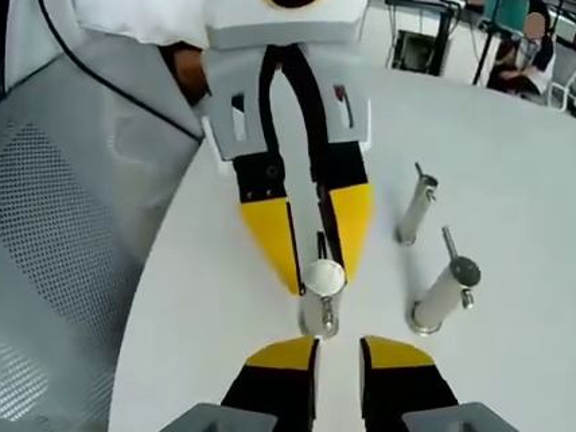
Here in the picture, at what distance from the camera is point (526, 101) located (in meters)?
0.466

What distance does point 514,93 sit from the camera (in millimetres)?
1538

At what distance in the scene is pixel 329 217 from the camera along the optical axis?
134 mm

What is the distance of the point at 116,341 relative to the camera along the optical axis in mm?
199

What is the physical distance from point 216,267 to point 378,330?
0.405 ft

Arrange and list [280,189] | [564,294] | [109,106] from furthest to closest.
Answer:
[109,106] → [564,294] → [280,189]

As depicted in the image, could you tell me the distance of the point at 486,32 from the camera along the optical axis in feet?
4.176

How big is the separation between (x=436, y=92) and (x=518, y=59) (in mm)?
1930

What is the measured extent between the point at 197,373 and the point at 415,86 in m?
0.519

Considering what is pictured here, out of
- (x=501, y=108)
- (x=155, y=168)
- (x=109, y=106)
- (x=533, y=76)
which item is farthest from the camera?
(x=533, y=76)

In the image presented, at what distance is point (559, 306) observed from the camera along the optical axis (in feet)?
0.509

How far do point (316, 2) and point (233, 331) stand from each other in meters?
0.188

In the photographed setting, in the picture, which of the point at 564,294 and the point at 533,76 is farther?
the point at 533,76

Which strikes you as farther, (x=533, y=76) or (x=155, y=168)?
(x=533, y=76)

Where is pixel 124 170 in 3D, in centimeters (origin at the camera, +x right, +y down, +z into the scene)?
(-16.2, -4.3, 24.6)

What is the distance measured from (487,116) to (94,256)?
1.877 ft

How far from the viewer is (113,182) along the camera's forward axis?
234mm

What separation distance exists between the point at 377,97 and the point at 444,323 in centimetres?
35.0

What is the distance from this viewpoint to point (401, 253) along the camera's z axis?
20.9cm

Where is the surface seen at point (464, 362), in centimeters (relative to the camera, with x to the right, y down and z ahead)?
(11.3, 9.9, 14.5)

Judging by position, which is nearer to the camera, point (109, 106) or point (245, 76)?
point (245, 76)

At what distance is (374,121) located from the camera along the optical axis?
34.4 centimetres

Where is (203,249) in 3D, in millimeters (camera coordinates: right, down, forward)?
(-66, 26, 218)
